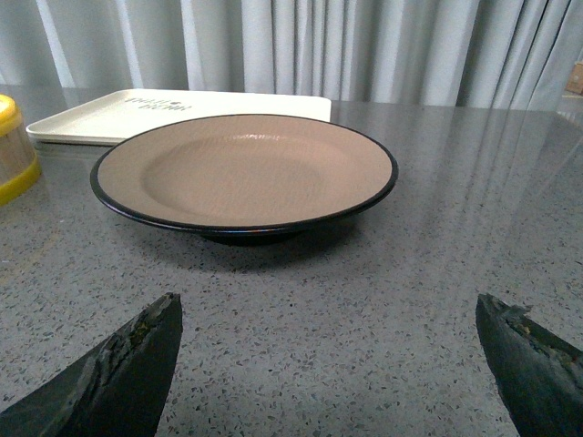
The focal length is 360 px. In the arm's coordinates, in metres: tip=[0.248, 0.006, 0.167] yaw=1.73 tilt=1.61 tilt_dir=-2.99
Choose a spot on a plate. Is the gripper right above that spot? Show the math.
Plate: at (244, 174)
Going straight down, the gripper lands: below the picture
Gap right in the picture ≈ -0.050 m
Gap up in the picture ≈ 0.225 m
Picture right, in the arm's axes = (cos(yaw), sin(yaw)) = (cos(1.73), sin(1.73)) = (-0.159, 0.987)
Picture up, in the arm's axes = (-sin(yaw), cos(yaw)) = (-0.987, -0.159)
Move = gap right * picture right + gap up * picture up = -0.050 * (-0.159, 0.987) + 0.225 * (-0.987, -0.159) = (-0.214, -0.085) m
New position = tip + move = (0.248, 0.006) + (-0.214, -0.085) = (0.034, -0.079) m
Distance to move = sqrt((-0.214)^2 + (-0.085)^2) = 0.230 m
Lined up (within 0.02 m)? 0.230 >= 0.02, so no
